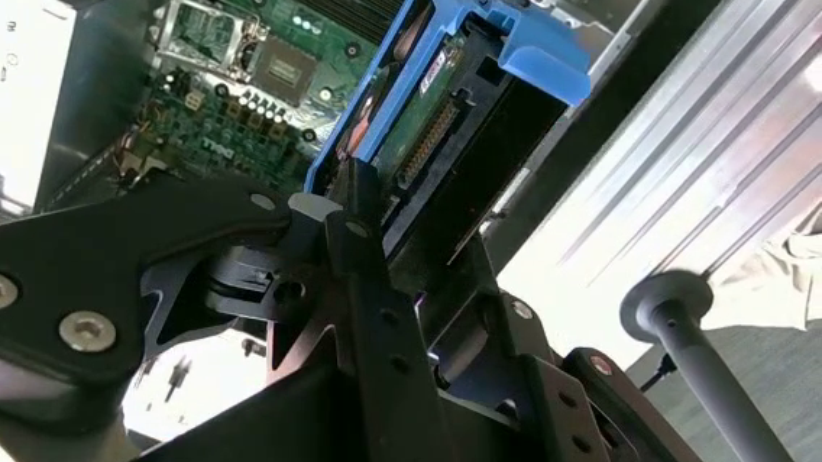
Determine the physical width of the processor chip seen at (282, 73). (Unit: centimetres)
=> 4.0 cm
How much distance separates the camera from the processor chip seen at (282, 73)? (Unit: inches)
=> 16.8 in
